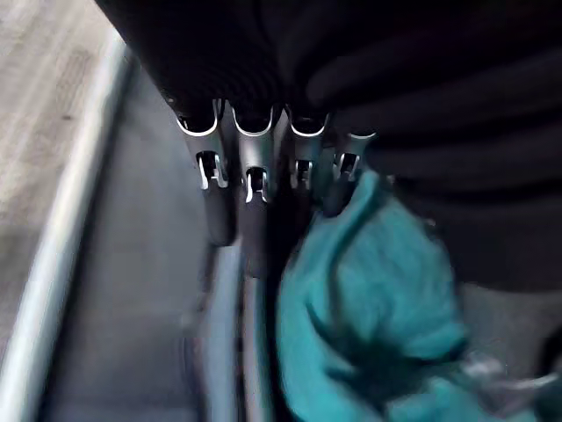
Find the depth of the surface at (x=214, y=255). 11 cm
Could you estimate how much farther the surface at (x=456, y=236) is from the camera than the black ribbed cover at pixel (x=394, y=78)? 4 cm
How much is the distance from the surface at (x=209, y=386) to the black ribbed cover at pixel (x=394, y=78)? 12 cm
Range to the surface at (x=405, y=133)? 7 cm
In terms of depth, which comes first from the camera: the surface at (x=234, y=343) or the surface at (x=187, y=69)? the surface at (x=187, y=69)
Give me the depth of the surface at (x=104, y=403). 10 cm
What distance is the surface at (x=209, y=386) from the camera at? 10 cm
